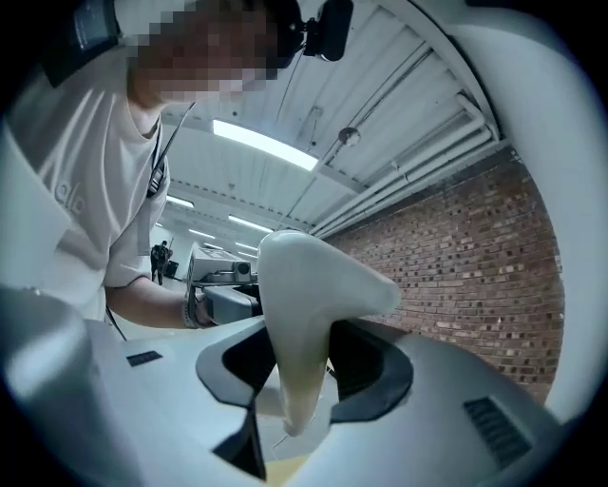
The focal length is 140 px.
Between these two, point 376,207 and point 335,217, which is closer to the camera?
point 376,207

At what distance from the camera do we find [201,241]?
3696mm

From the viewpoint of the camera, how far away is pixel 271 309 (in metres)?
0.07

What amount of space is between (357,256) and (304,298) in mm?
2321

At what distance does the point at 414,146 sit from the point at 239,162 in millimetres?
2472

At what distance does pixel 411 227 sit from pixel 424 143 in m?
0.99

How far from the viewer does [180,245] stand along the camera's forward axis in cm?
343.0

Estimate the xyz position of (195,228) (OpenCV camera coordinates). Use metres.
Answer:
(-3.240, -0.445, 3.652)

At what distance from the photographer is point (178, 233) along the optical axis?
11.339 ft

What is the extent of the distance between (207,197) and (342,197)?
9.620 feet

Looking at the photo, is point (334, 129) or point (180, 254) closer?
point (334, 129)

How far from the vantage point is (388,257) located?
1.69 meters

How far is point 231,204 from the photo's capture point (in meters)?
3.04

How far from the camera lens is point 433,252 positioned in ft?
3.77

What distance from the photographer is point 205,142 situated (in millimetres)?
1678

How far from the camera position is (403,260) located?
4.808 ft

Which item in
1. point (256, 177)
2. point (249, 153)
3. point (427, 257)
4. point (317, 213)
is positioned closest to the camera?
point (427, 257)

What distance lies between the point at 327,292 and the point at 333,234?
10.244 ft

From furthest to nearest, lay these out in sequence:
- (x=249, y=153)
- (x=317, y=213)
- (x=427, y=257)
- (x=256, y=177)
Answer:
(x=317, y=213) → (x=256, y=177) → (x=249, y=153) → (x=427, y=257)

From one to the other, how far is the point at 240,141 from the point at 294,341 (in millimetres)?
1782

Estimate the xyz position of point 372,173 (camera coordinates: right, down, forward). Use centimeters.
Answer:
(96.3, -100.0, 182.9)

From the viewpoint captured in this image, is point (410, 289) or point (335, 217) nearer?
point (410, 289)

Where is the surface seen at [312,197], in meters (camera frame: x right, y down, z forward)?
(0.129, -0.866, 2.616)
